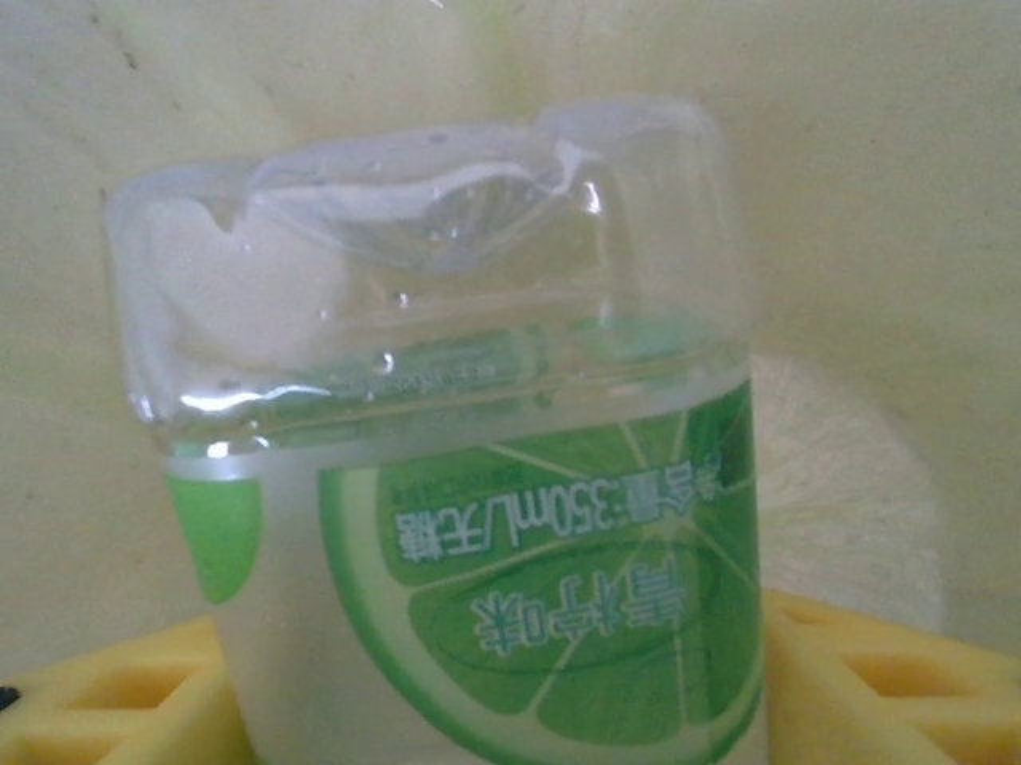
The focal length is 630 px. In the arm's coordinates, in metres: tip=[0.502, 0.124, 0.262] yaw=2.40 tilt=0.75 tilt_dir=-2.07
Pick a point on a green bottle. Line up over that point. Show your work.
Green bottle: pixel (480, 525)
Going straight down, the gripper lands at: (519, 618)
Offset right in the image ~ 0.006 m (measured parallel to the ground, though from here the point appears left of the landing spot)
Offset up in the image ~ 0.011 m
Image right, in the arm's axes = (cos(yaw), sin(yaw)) = (cos(2.40), sin(2.40)) = (-0.737, 0.675)
Image up, in the arm's axes = (-sin(yaw), cos(yaw)) = (-0.675, -0.737)
Move = offset right * image right + offset up * image up = 0.006 * (-0.737, 0.675) + 0.011 * (-0.675, -0.737) = (-0.012, -0.004) m
Goal = tip + move = (0.502, 0.124) + (-0.012, -0.004) = (0.490, 0.120) m
Distance to move = sqrt((-0.012)**2 + (-0.004)**2) = 0.013 m
Already lined up (within 0.02 m)? 0.013 < 0.02, so yes
